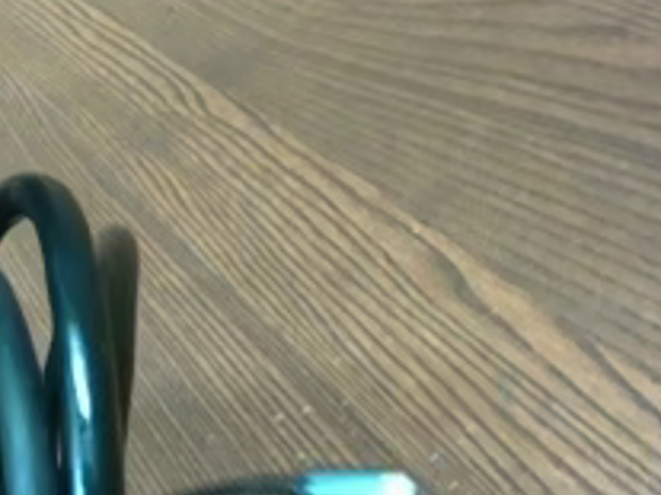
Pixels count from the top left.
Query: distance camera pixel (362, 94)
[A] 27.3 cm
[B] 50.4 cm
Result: [B]
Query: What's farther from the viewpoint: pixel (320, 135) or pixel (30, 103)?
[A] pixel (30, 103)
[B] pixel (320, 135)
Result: [A]
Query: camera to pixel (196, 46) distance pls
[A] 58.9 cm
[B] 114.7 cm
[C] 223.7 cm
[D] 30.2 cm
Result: [A]
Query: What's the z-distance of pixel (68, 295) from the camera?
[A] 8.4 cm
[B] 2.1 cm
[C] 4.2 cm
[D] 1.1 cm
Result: [A]
